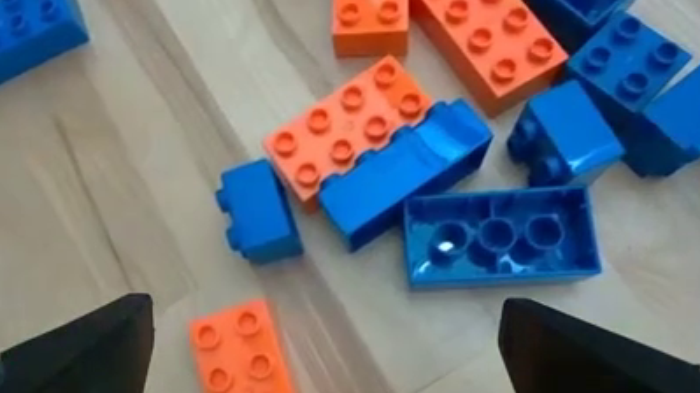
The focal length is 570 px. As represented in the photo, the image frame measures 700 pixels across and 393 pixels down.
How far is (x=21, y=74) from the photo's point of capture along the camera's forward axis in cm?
26.9

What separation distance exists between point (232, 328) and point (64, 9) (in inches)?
6.73

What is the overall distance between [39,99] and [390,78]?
0.170 metres

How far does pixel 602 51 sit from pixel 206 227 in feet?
0.554

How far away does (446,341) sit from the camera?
0.716 feet

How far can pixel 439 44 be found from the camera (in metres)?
0.248

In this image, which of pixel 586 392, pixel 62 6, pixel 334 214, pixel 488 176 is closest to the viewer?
pixel 586 392

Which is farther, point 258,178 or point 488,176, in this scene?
point 488,176

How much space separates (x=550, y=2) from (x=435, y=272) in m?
0.116

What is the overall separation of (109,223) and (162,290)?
4.0cm

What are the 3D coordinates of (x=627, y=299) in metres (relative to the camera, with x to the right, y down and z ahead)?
(0.100, 0.038, 0.219)

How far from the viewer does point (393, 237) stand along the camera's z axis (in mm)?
232

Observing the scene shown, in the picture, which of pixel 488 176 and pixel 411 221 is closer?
pixel 411 221

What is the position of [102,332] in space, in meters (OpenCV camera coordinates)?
(-0.037, 0.020, 0.080)

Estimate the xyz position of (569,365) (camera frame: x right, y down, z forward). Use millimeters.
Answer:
(33, 26, 90)

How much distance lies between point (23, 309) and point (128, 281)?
50mm

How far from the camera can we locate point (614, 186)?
0.762ft

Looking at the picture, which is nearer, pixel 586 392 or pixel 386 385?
pixel 586 392

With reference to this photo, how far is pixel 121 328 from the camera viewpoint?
0.275ft

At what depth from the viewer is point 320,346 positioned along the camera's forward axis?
220 millimetres

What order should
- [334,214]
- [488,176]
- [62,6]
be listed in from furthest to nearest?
[62,6]
[488,176]
[334,214]

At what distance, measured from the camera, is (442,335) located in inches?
8.62

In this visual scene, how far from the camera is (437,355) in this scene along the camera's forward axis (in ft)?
0.712
